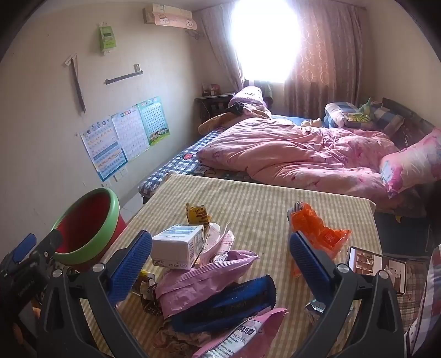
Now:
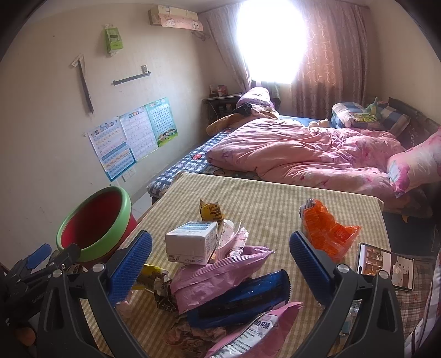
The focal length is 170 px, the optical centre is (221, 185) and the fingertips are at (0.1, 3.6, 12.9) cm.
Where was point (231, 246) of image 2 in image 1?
[216, 250]
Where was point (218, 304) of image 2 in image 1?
[202, 310]
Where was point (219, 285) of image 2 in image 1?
[202, 291]
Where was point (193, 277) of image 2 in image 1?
[177, 282]
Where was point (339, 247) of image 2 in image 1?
[328, 251]
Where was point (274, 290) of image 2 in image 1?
[259, 295]
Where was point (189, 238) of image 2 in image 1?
[173, 243]
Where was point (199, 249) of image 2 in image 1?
[182, 254]
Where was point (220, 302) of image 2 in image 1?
[204, 307]
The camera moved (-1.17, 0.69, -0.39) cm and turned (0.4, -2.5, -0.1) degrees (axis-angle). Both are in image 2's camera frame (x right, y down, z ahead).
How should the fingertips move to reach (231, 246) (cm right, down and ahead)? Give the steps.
Same point in image 1: (216, 250)
Lens distortion: small
With the camera's turn undone = (216, 250) rotated by (-0.4, 2.5, 0.1) degrees = (223, 251)
Shift in x = 223 − 231 = -8 px, too small to triangulate
Depth by eye ≈ 23.9 cm
Right of the camera ≈ 1.6 cm
Down from the camera ≈ 8.9 cm
Offset = (right, down, depth) − fingertips = (1.6, 8.9, 23.9) − (0.1, 3.6, 12.9) = (1.5, 5.3, 11.0) cm
Is that point where the fingertips would close? no
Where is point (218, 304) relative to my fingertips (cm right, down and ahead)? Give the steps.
Same point in image 1: (202, 310)
Lens distortion: too large to triangulate
Depth by eye ≈ 14.8 cm
Right of the camera ≈ -0.3 cm
Down from the camera ≈ 12.7 cm
Offset = (right, down, depth) − fingertips = (-0.3, 12.7, 14.8) − (0.1, 3.6, 12.9) = (-0.4, 9.1, 1.9) cm
Is that point where the fingertips would close? no
